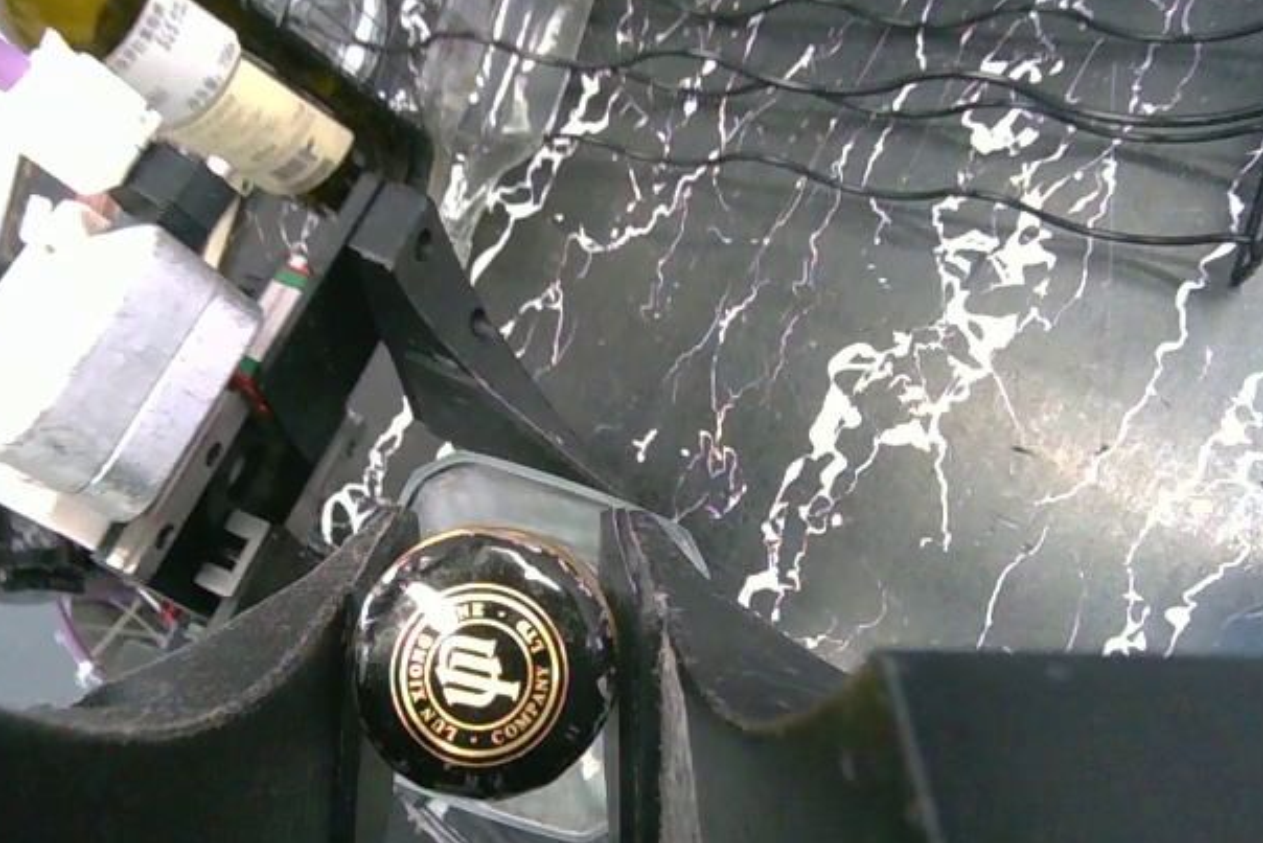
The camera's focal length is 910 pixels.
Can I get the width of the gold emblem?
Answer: 19 mm
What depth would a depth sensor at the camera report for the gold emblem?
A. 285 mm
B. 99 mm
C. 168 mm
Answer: B
